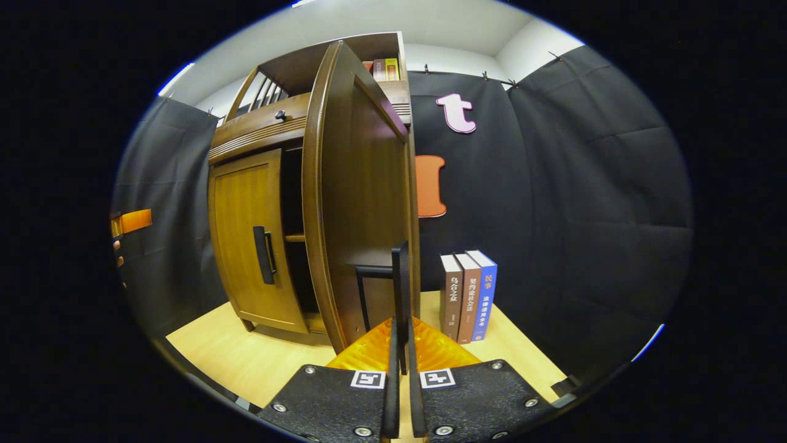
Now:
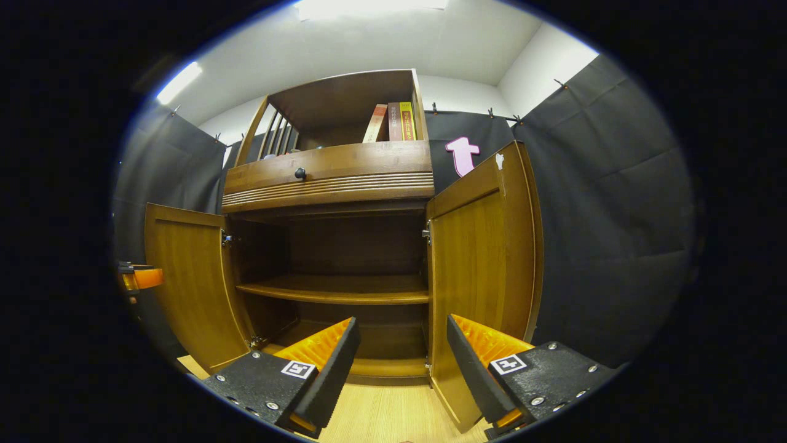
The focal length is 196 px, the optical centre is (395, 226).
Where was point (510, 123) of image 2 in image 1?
[505, 86]
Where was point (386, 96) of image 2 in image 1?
[373, 55]
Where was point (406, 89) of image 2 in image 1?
[392, 48]
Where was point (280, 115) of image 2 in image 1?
[270, 81]
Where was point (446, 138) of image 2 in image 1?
[437, 94]
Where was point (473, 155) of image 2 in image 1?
[465, 110]
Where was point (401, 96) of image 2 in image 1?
[388, 54]
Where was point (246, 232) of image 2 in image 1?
hidden
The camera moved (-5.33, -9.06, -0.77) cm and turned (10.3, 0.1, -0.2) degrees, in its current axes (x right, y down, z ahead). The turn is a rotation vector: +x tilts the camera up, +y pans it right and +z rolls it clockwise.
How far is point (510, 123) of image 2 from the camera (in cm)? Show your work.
Match in image 1: (505, 86)
Lens distortion: too large to triangulate
Depth by eye ~ 99.4 cm
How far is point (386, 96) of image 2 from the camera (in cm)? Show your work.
Match in image 1: (373, 55)
Lens distortion: too large to triangulate
Depth by eye ~ 61.4 cm
